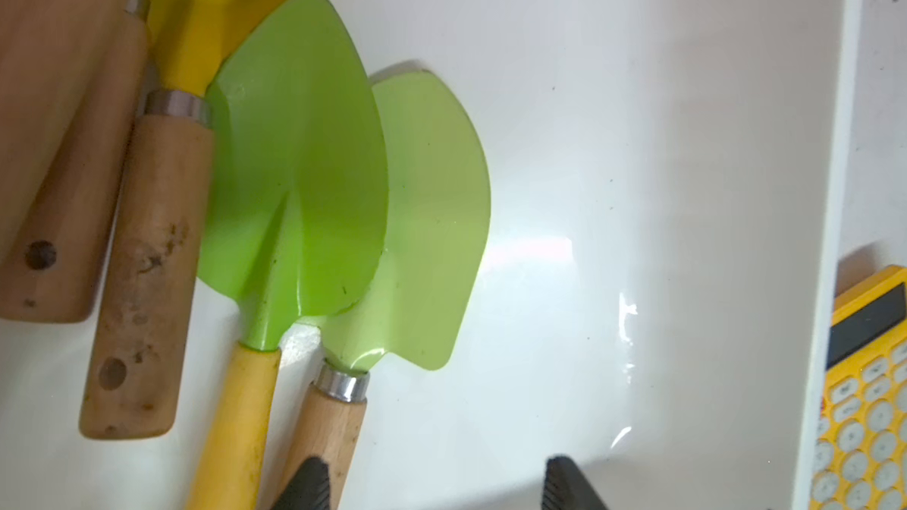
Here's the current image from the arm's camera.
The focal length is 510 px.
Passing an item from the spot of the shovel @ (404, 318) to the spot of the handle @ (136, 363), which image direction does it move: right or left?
Left.
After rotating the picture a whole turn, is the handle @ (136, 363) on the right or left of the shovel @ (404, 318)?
Left.
